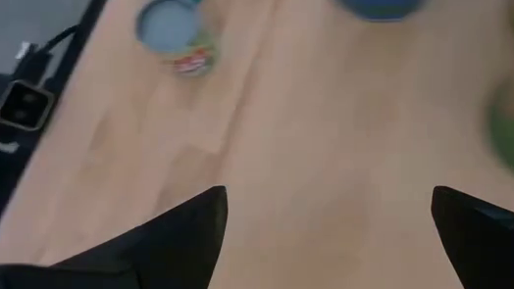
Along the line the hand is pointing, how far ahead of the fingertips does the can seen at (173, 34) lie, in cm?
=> ~22.3 cm
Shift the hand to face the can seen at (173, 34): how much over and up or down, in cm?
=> left: 13.6 cm and up: 4.7 cm
